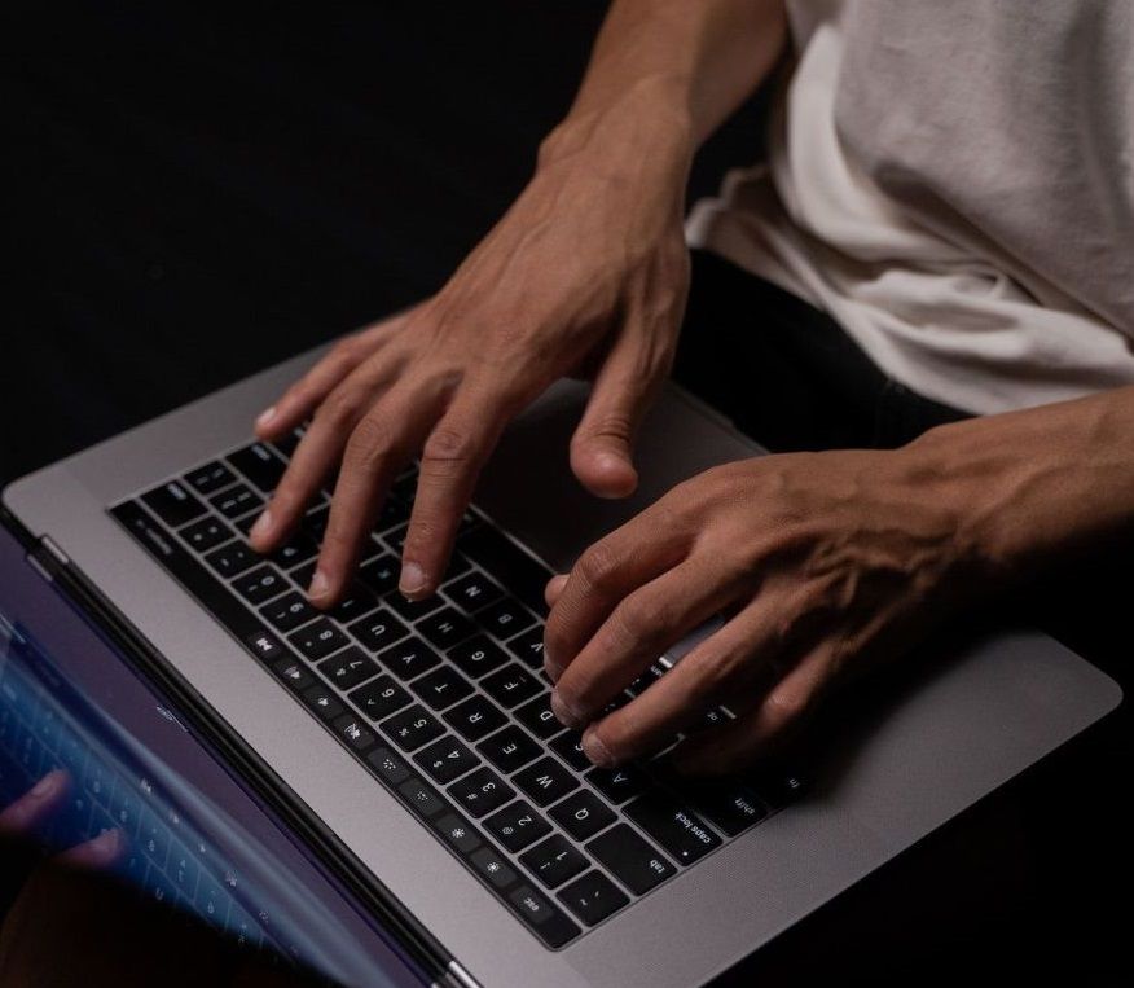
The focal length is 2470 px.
Along the camera's viewing axis, point <677, 110> is one hundred five centimetres out.
In camera coordinates, point <272, 797> has a depth of eighty-seven centimetres.
The z-distance from the camera to the laptop keyboard is eighty-nine centimetres.
Looking through the camera, the black key near <672, 826> is about eighty-four centimetres away.
In this image, the depth of point <961, 658> is roughly eighty-nine centimetres.
